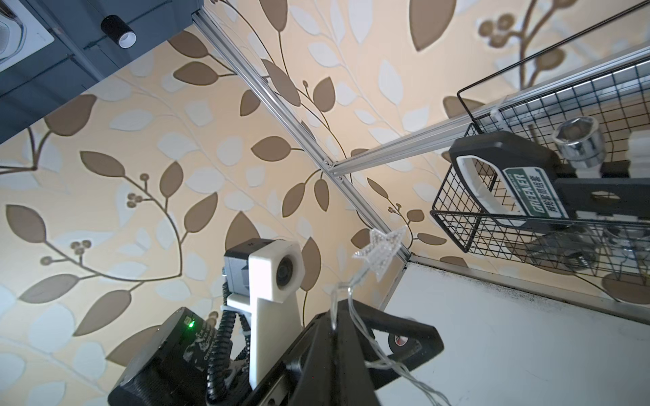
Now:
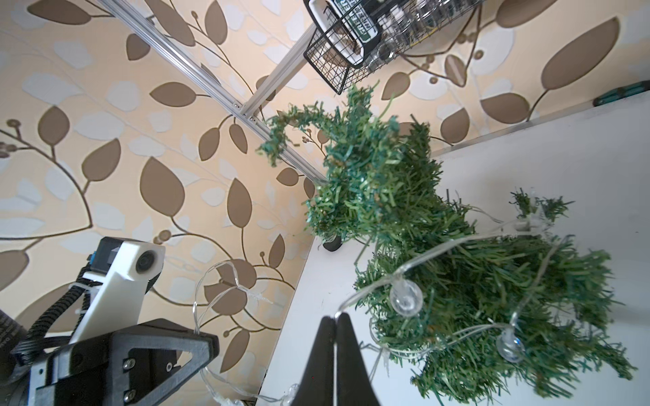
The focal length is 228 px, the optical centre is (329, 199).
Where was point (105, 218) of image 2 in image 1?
[193, 268]
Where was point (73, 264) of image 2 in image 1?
[161, 308]
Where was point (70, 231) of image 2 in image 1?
[164, 278]
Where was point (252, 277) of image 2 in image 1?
hidden
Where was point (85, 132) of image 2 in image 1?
[193, 186]
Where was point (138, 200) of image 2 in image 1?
[222, 252]
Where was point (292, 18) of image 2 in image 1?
[413, 112]
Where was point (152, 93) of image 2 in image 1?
[253, 148]
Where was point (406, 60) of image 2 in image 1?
hidden
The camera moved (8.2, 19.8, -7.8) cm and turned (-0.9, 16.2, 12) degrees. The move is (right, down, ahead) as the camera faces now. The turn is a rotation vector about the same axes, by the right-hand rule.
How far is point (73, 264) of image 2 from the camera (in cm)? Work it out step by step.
In image 1: (161, 308)
Lens distortion: small, but non-square pixels can throw off triangulation
Depth ≈ 50.6 cm
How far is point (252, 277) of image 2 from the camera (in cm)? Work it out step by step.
In image 1: hidden, so can't triangulate
Depth ≈ 75.9 cm
